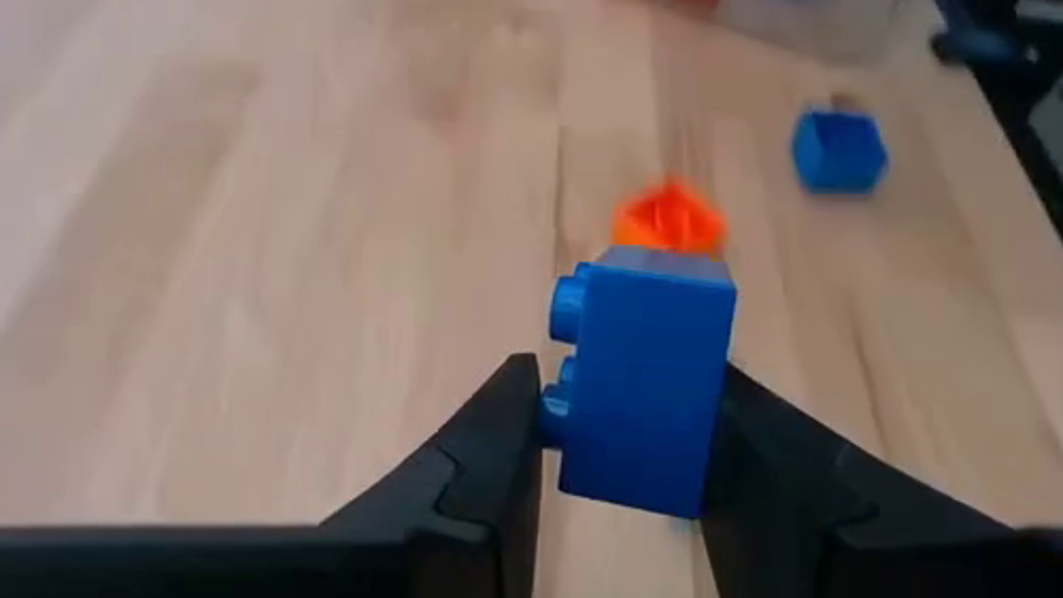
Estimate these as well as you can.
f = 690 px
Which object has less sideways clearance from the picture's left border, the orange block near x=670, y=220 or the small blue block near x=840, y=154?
the orange block

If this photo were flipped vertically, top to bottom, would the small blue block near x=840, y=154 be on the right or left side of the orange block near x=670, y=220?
right

